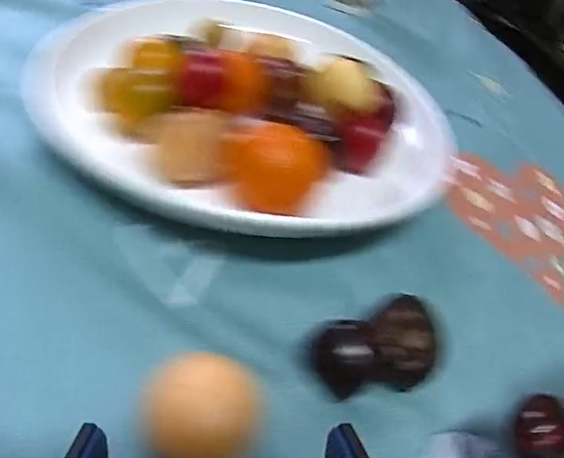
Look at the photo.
[INFO] viewer distance to the point at column 439, row 139 (centimeters): 28.9
[INFO] estimated 3D distance, the point at column 380, row 287 to the matte tan fruit seen at column 201, row 413 (centimeters): 12.5
[INFO] measured distance the point at column 465, row 290 to the point at column 34, row 343 (centimeters): 22.3
[INFO] camera range to the point at column 465, row 290 (centimeters): 25.8
[INFO] the matte tan fruit seen at column 201, row 413 depth value (centimeters): 14.1
[INFO] direct distance the point at column 427, row 5–the point at column 439, row 139 (centimeters): 38.6
[INFO] the point at column 34, row 343 depth (centimeters): 16.8
[INFO] the point at column 427, row 5 range from camera (centimeters): 57.1
